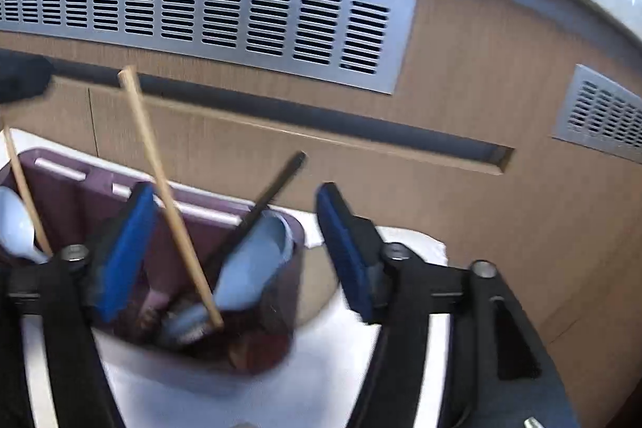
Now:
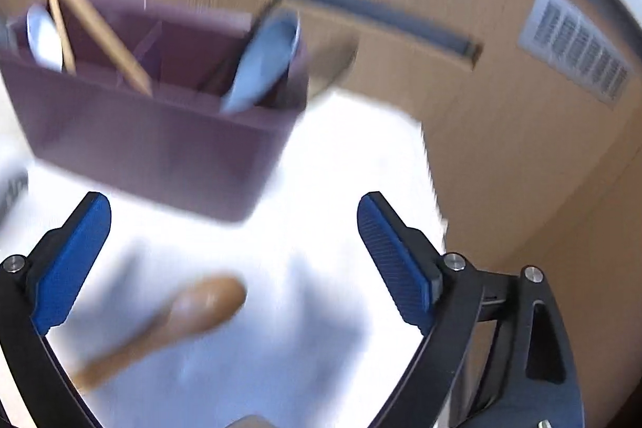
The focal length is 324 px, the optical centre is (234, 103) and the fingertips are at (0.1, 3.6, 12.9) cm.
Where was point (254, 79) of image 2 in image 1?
[240, 288]
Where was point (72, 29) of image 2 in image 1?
[41, 203]
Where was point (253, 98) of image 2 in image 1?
[239, 310]
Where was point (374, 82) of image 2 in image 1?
[390, 206]
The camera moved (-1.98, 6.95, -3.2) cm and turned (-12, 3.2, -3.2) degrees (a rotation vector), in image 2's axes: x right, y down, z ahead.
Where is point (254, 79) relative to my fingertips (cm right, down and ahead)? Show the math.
Same point in image 1: (240, 288)
Lens distortion: too large to triangulate
Depth by eye ≈ 18.3 cm
Right of the camera = (x - centre x) · depth / focal length = (254 - 234) · 18.3 / 324 = 1.1 cm
Down from the camera = (y - centre y) · depth / focal length = (79 - 103) · 18.3 / 324 = -1.4 cm
Offset = (right, down, depth) - fingertips = (1.1, -1.4, 18.3) - (0.1, 3.6, 12.9) = (1.0, -5.0, 5.4) cm
Would the fingertips close on that exact spot? no
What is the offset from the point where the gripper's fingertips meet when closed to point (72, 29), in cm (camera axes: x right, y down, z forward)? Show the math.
Same point in image 1: (41, 203)
Lens distortion: too large to triangulate
Depth by eye ≈ 21.4 cm
Right of the camera ≈ -12.0 cm
Down from the camera ≈ -5.5 cm
Offset = (right, down, depth) - fingertips = (-12.0, -5.5, 21.4) - (0.1, 3.6, 12.9) = (-12.1, -9.1, 8.5) cm
Would the fingertips close on that exact spot? no
